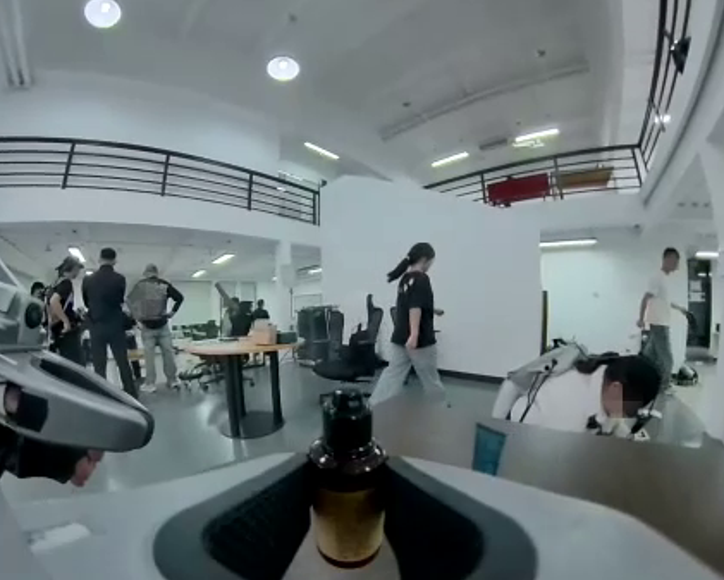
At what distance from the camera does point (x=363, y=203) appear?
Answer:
Roughly 444 cm from the viewpoint.
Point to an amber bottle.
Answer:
(x=349, y=513)
